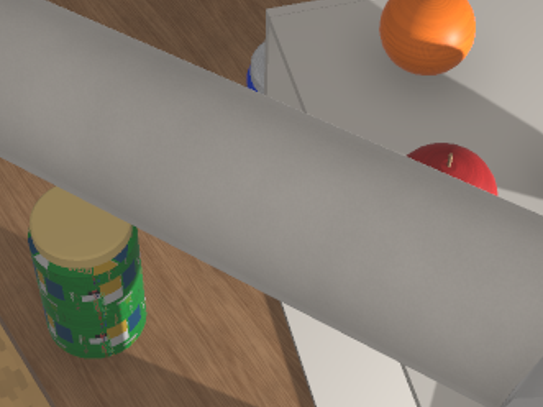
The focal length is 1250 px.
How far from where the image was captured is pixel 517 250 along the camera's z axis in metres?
0.308

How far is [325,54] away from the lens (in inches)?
35.28

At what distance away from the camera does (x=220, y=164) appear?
1.121 feet

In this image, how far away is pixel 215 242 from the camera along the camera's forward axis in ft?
1.138
